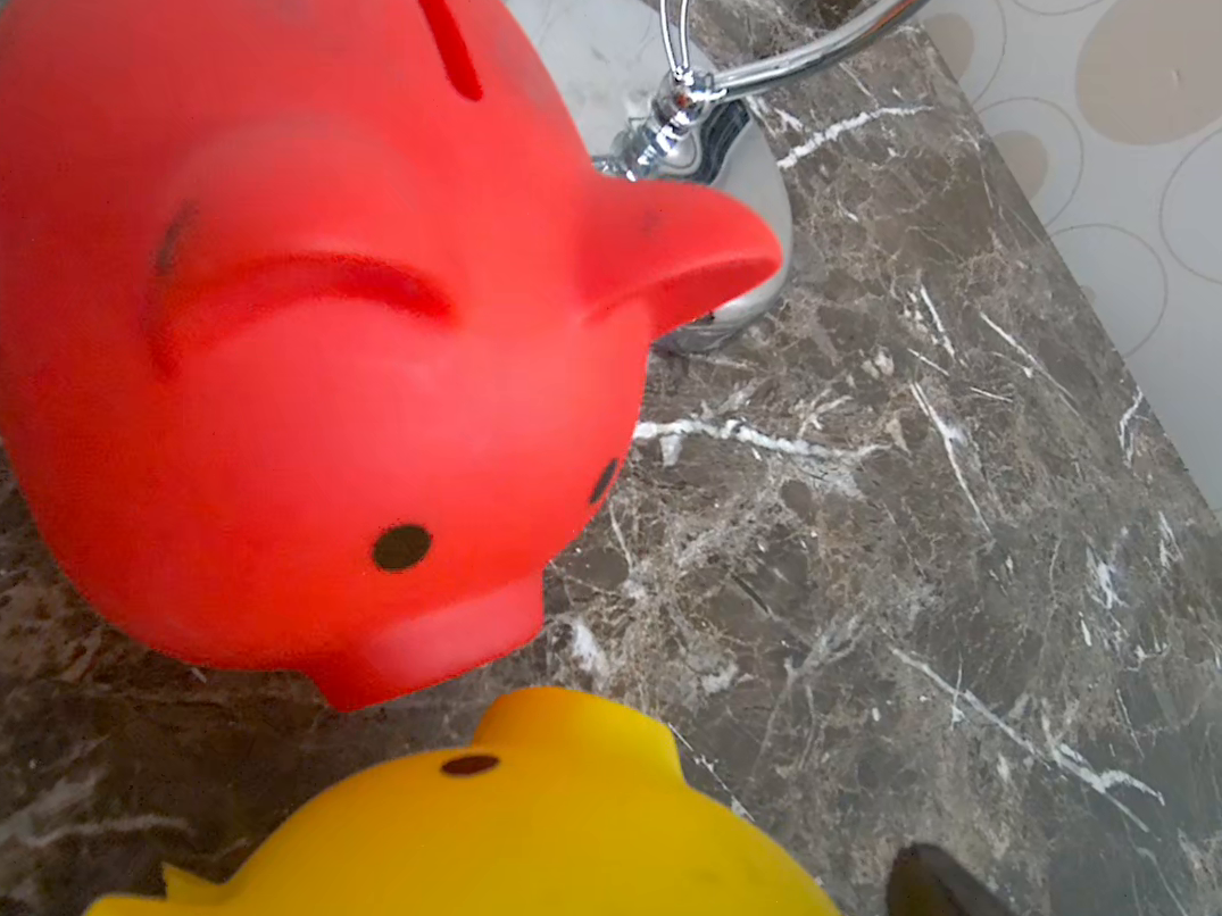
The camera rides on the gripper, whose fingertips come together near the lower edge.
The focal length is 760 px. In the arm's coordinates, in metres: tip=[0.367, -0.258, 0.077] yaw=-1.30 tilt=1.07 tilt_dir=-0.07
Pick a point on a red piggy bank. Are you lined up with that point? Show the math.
Red piggy bank: pixel (319, 294)
Spot straight below the gripper: (519, 888)
Gap right in the image ≈ -0.042 m
Gap up in the image ≈ 0.049 m
Image right, in the arm's axes = (cos(yaw), sin(yaw)) = (cos(-1.30), sin(-1.30)) = (0.267, -0.964)
Image up, in the arm's axes = (-sin(yaw), cos(yaw)) = (0.964, 0.267)
Move = gap right × image right + gap up × image up = -0.042 × (0.267, -0.964) + 0.049 × (0.964, 0.267) = (0.036, 0.054) m
Goal = tip + move = (0.367, -0.258) + (0.036, 0.054) = (0.403, -0.204) m
Distance to move = √(0.036² + 0.054²) = 0.065 m
Lined up (within 0.02 m)? 0.065 ≥ 0.02, so no
